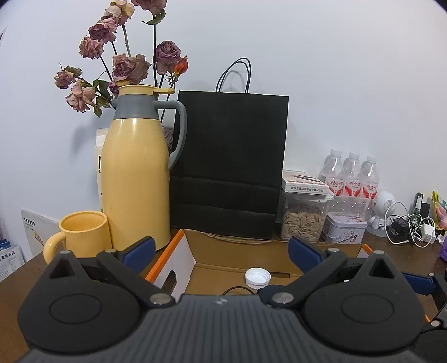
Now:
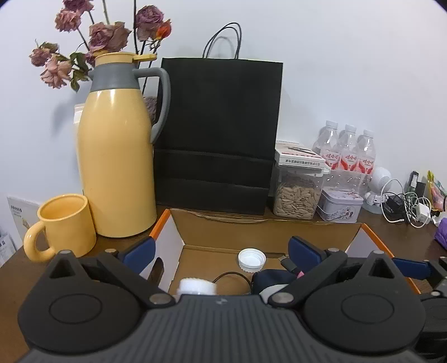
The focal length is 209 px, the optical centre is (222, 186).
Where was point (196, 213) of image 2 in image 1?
[207, 234]
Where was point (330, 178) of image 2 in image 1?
[335, 204]
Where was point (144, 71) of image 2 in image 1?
[163, 103]
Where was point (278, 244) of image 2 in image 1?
[283, 264]
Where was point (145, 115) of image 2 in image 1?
[164, 143]
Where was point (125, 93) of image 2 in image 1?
[146, 122]
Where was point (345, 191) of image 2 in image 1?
[349, 216]
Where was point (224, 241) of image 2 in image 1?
[233, 261]
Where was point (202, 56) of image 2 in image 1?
[215, 89]
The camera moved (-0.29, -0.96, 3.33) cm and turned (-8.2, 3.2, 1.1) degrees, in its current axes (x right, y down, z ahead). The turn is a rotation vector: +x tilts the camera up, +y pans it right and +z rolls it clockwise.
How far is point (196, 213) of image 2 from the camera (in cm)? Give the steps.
Same point in image 1: (207, 234)
Lens distortion: small
Without the rotation = (207, 234) rotated by (8.2, -3.2, -1.1) degrees = (196, 204)
Parallax in y = 204 - 213 = -9 px, too small to triangulate
Depth ≈ 30.4 cm
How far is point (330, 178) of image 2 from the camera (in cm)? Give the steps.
Same point in image 1: (335, 204)
Lens distortion: too large to triangulate
Depth ≈ 49.0 cm
